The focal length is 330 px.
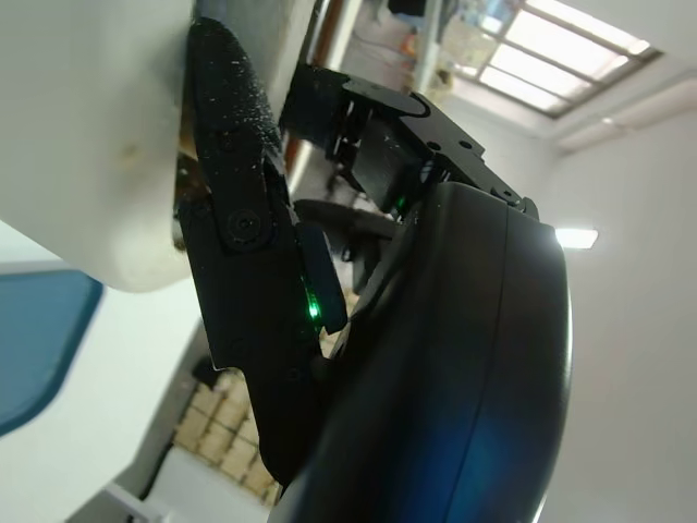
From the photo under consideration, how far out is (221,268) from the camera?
73 millimetres

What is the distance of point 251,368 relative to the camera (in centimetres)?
7.0

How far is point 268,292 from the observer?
0.07 metres

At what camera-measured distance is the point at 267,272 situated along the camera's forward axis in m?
0.07

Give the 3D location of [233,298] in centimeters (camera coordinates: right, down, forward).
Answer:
(-2.3, 0.9, 7.2)

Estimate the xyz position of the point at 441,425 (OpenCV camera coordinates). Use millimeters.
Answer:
(17, 28, 54)

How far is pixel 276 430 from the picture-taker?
0.223 ft

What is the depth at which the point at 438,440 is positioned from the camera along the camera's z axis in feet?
0.17

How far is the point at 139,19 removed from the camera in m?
0.07

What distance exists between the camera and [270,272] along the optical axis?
0.07 metres

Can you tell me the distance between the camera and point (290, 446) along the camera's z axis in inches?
2.66
